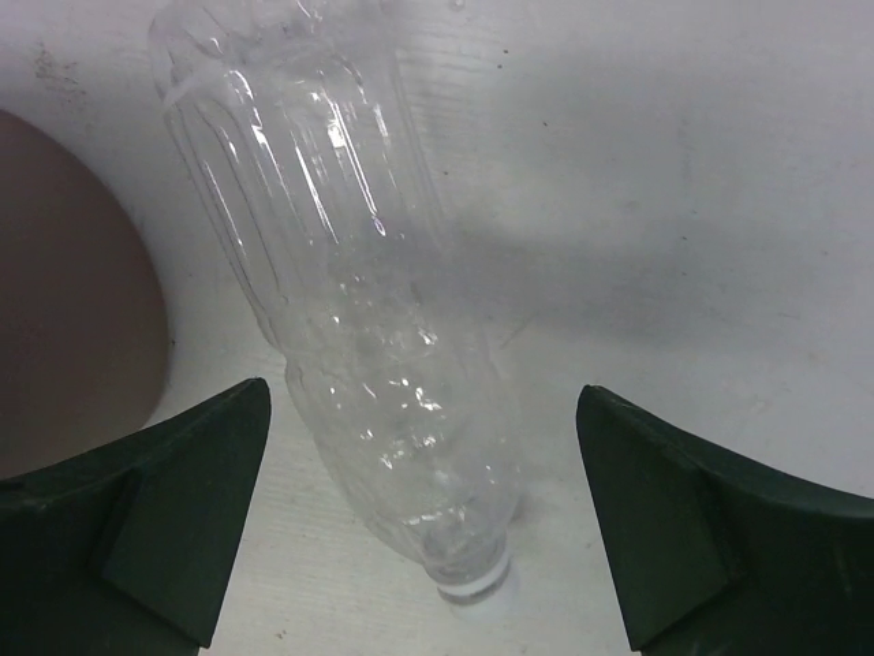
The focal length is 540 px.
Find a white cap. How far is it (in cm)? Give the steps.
Location: (486, 597)
Edge pixels: (453, 610), (516, 575)
Size in the image = sqrt((516 - 453)^2 + (610 - 575)^2) = 72 px
Physical size ≈ 2.6 cm
Distance from the camera = focal length * physical size / size in the image = 540 * 2.6 / 72 = 19.5 cm
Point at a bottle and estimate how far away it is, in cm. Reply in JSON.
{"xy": [287, 112], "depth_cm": 16.9}
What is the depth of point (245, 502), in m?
0.130
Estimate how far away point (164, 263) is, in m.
0.202
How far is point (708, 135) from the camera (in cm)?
16.8
